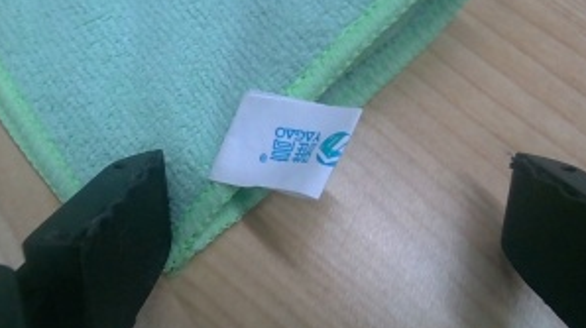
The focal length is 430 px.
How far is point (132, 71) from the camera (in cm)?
10.2
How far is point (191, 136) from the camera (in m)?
0.10
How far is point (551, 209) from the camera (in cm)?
7.6
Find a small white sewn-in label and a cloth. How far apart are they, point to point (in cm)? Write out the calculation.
Small white sewn-in label: pixel (288, 136), depth ≈ 8.7 cm
Cloth: pixel (146, 16), depth ≈ 10.6 cm
Gap in the image plane ≈ 4.7 cm
Depth gap = 10.6 − 8.7 = 1.9 cm
Total distance = √(gap in the image plane² + depth gap²) = √(4.7² + 1.9²) = 5.1 cm
